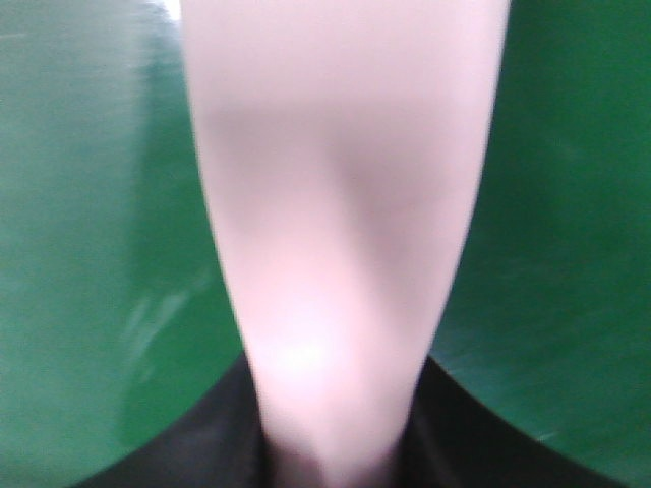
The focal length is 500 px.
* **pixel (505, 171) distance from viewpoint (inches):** 7
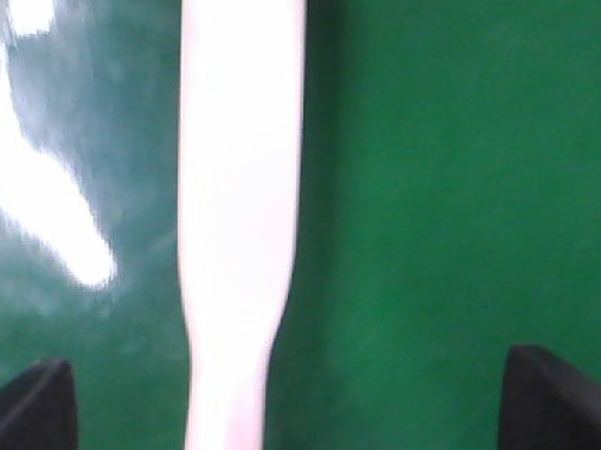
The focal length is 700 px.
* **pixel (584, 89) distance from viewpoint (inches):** 12
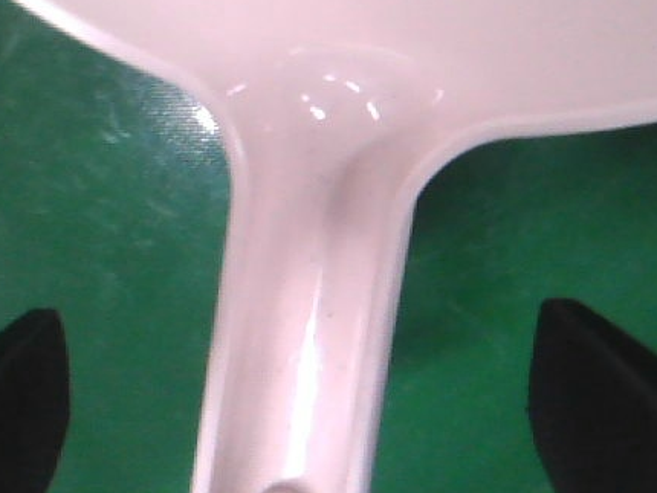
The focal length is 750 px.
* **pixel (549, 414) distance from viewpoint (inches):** 5
